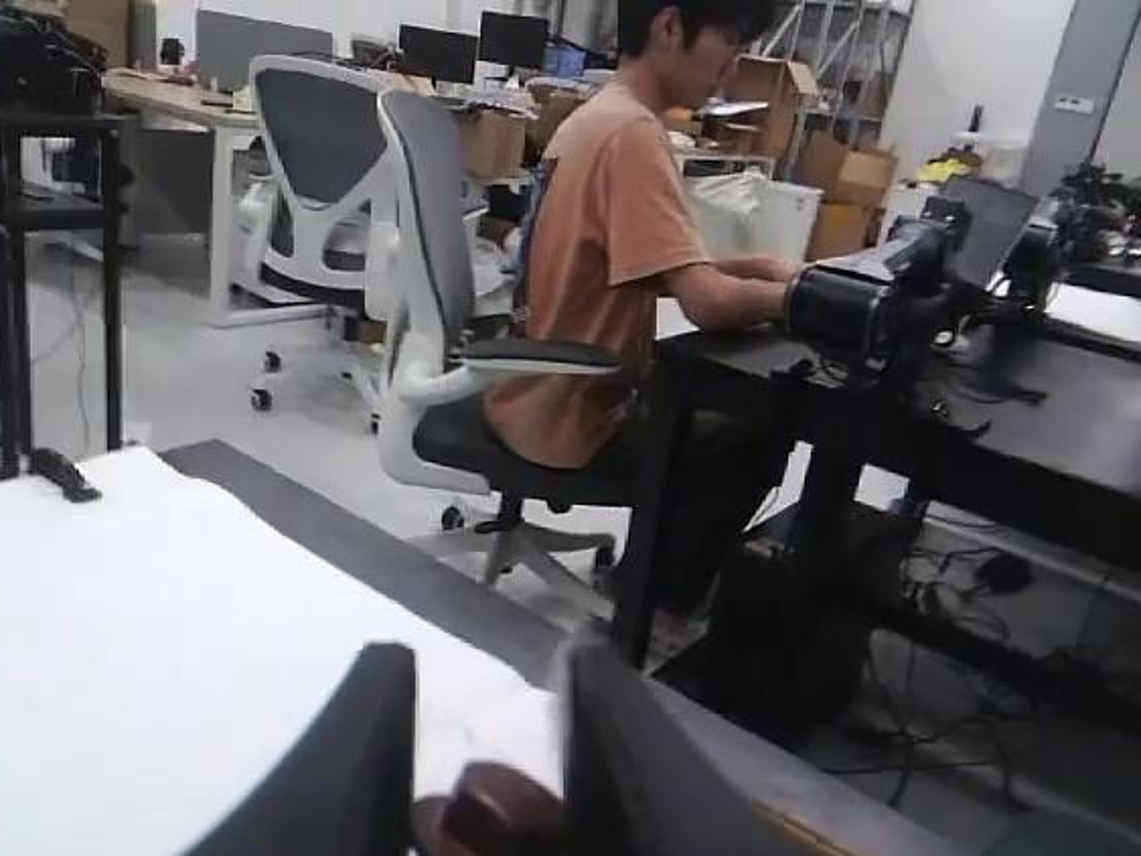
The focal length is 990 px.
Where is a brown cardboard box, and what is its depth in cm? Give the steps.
Pixel: (846, 173)
Endpoints: (801, 158), (888, 186)
Size in pixels = √((888 - 801)² + (186 - 158)²) = 91 px
True size ≈ 48.8 cm
Depth = focal length × true size / size in pixels = 990 × 48.8 / 91 = 530.9 cm
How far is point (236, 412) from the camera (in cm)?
289.0
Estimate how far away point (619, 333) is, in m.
1.602
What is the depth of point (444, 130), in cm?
178.4
